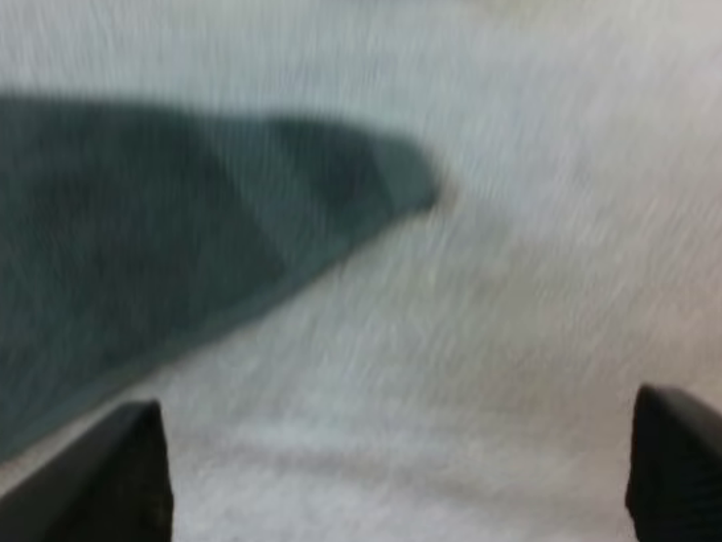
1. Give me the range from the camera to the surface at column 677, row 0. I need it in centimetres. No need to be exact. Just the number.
34
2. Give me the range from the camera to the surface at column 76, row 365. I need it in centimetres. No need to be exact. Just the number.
34
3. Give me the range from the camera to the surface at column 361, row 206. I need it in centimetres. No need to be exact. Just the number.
33
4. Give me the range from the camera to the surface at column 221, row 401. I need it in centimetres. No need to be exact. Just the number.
32
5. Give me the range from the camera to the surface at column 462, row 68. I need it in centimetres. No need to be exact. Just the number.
34
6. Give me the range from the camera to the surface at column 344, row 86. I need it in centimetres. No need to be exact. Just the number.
35
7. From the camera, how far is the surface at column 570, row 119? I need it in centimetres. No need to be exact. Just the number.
33
